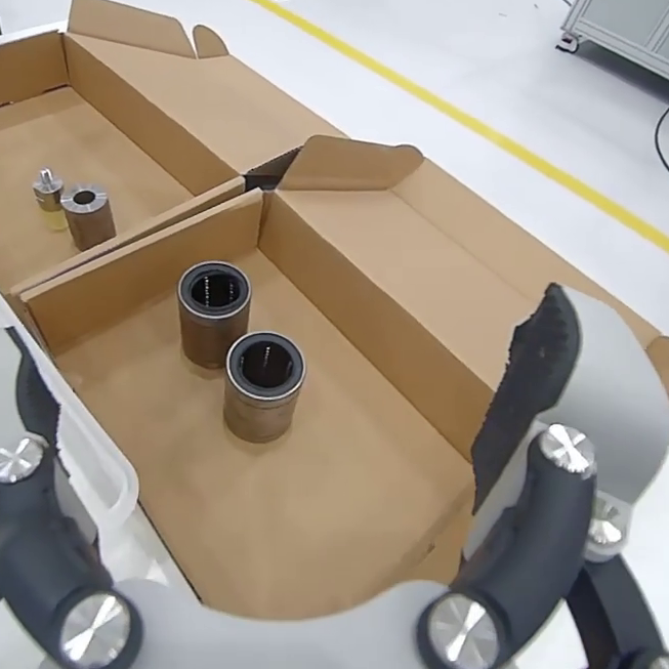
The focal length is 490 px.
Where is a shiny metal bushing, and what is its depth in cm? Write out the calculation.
Location: (265, 367)
Endpoints: (261, 441), (267, 332)
Size in pixels = sqrt((267 - 261)**2 + (441 - 332)**2) = 109 px
Real size ~ 7.9 cm
Depth = focal length * real size / size in pixels = 490 * 7.9 / 109 = 35.5 cm
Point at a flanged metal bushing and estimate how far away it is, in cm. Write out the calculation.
Location: (211, 292)
Endpoints: (214, 261), (214, 367)
Size in pixels = 367 - 261 = 106 px
Real size ~ 8.2 cm
Depth = focal length * real size / size in pixels = 490 * 8.2 / 106 = 37.9 cm
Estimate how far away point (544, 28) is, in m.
2.835
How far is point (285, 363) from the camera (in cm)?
33.8
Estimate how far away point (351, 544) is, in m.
0.328
